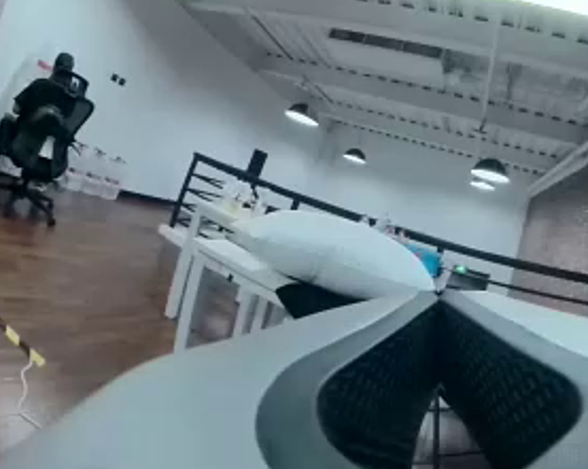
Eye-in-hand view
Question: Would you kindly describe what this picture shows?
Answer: A tilted view of a bright room with a wooden floor, a black office chair by a white wall, white tables with a white pillow-like object, a dark railing and hanging lamps, with part of the gripper in the foreground.

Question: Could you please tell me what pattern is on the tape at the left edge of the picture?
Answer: Black and yellow stripes

Question: What depth does the camera see the spot at pixel (444, 223) at? Answer in metres.
Answer: About 5.56 meters.

Question: At what distance from the camera does the cushion at (332, 257) appear? Answer in metres.
Answer: The camera is 1.01 meters from the cushion at (332, 257).

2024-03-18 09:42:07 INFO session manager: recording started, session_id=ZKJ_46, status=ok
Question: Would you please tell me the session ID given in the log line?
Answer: ZKJ_46

Question: Does the spot at pixel (555, 75) appear closer to the camera than the spot at pixel (175, 111) in this picture? (yes/no)
Answer: yes

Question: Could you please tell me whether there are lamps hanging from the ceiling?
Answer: Yes, there are.

Question: which is deeper the spot at pixel (279, 257) or the spot at pixel (221, 211)
Answer: The spot at pixel (221, 211) is the farther one.

